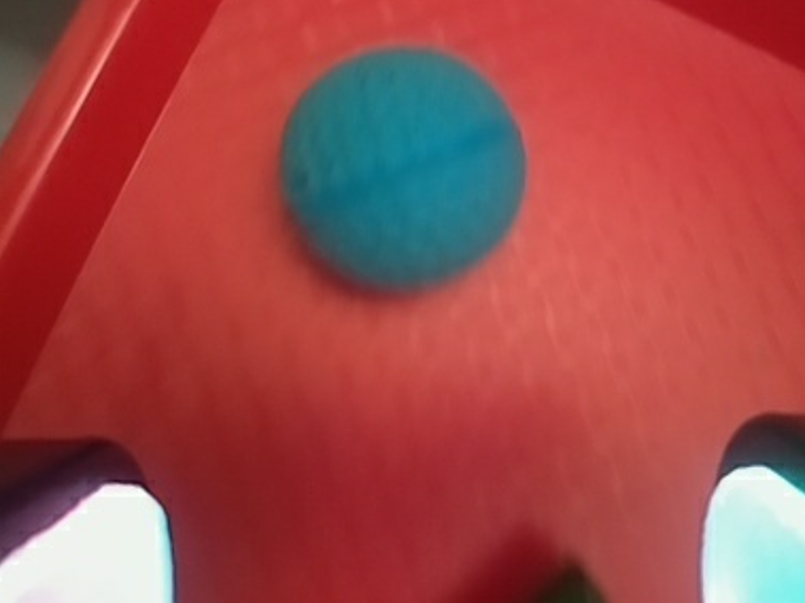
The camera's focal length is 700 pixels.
Set the gripper width for the blue ball: how wide is it?
Answer:
3.8 centimetres.
Depth estimate for the red tray, please.
Answer:
12.5 centimetres.
Find the distance between the blue ball located at x=400, y=166 and the red tray located at x=86, y=119.
Answer:
6.2 centimetres.
